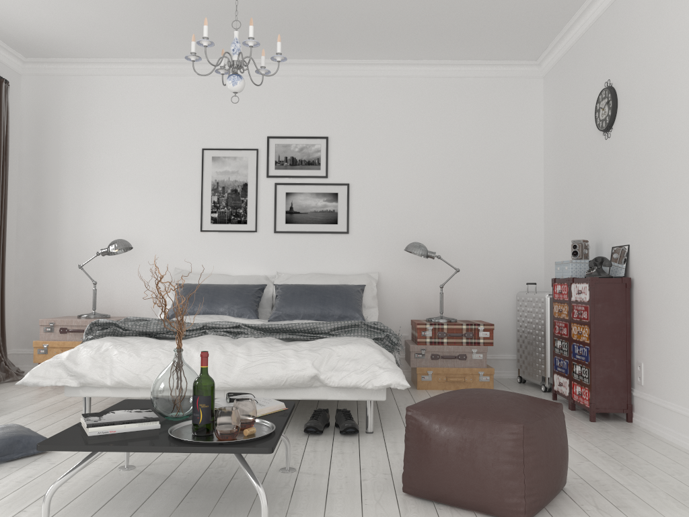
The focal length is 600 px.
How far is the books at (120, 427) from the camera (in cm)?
230.1
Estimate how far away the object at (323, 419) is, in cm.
353.6
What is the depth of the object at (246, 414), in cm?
231.1
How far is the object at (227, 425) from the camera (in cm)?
214.2
